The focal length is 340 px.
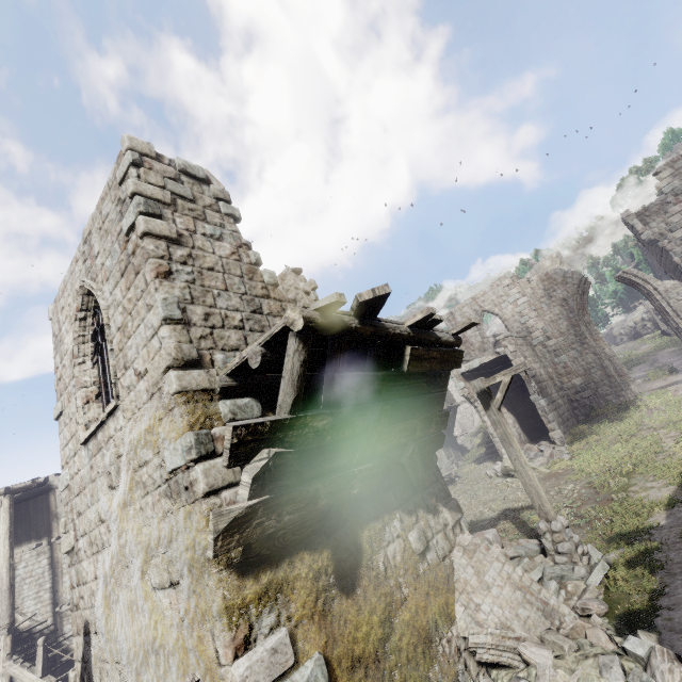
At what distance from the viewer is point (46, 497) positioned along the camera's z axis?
57.0 feet

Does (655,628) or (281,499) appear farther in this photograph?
(655,628)

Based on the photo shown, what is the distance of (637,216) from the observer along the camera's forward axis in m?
24.3

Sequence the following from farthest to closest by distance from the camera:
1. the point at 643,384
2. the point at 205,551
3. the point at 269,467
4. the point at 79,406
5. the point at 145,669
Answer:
the point at 643,384, the point at 79,406, the point at 145,669, the point at 205,551, the point at 269,467

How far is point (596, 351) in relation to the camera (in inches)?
829

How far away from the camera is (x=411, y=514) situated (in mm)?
6742

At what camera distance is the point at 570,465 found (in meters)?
14.7

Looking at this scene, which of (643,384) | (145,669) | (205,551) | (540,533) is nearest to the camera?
(205,551)

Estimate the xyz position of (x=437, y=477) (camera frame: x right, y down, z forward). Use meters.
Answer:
(2.28, 3.23, 8.05)

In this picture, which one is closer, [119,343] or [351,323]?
[351,323]

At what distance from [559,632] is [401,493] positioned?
10.8 feet

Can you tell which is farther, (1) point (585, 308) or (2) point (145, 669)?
(1) point (585, 308)

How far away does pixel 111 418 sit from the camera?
609 centimetres

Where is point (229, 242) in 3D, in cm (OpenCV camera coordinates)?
(-228, -202, 698)

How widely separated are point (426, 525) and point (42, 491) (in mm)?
20351

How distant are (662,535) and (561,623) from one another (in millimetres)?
3580

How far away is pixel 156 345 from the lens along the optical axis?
16.7 feet

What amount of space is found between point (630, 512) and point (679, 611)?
4252mm

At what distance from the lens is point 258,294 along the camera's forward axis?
6.80 meters

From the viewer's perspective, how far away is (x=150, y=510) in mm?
4879

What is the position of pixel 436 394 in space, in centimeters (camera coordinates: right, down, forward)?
(210, 118, 750)

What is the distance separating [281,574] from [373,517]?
2.09m

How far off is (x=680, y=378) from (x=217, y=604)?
997 inches
